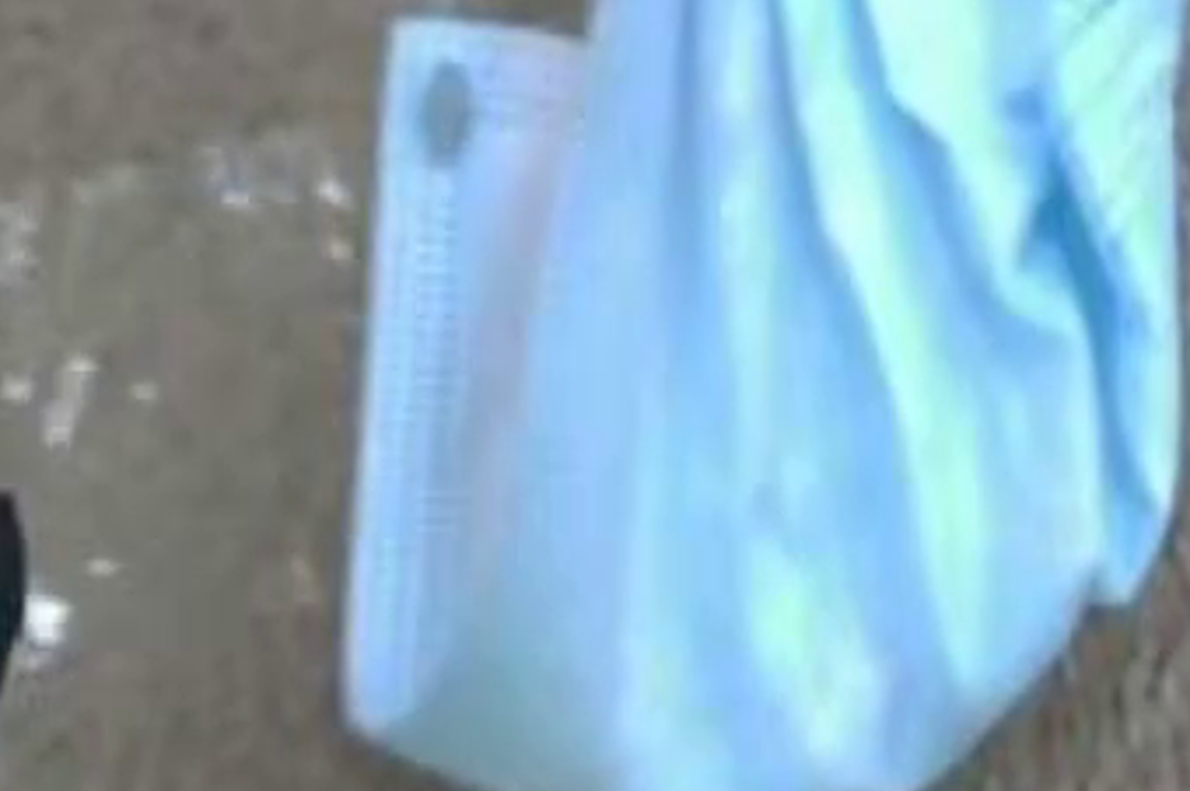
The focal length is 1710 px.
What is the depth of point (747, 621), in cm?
19.2
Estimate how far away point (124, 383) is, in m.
0.210
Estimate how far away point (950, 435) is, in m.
0.191
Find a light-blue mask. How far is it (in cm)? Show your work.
Pixel: (796, 327)
Opposite edges: (378, 164), (1176, 194)
Apparent size = √((1176 − 378)² + (194 − 164)²) = 799 px
Actual size ≈ 9.3 cm
Depth = focal length × actual size / apparent size = 1710 × 9.3 / 799 = 19.9 cm
